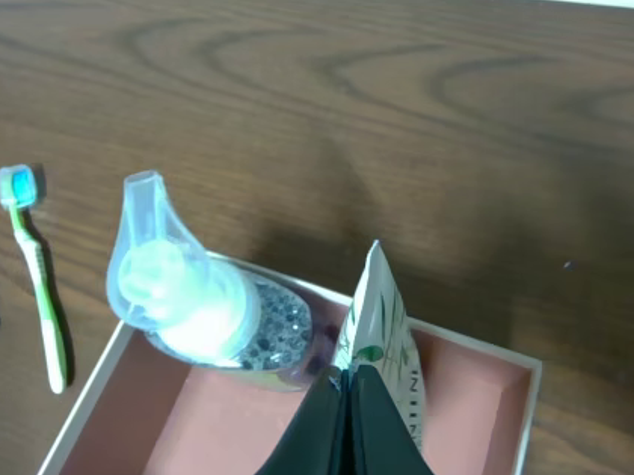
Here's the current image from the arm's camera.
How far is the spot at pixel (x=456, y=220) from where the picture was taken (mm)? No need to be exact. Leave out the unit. 332
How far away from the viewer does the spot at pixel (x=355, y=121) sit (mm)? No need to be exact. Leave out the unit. 379
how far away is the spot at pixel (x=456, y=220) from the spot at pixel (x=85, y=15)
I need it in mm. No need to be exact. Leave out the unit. 408
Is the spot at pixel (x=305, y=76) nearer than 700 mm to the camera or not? yes
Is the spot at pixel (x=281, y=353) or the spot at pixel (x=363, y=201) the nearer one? spot at pixel (x=281, y=353)
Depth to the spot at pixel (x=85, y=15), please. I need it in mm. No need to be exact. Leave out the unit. 481
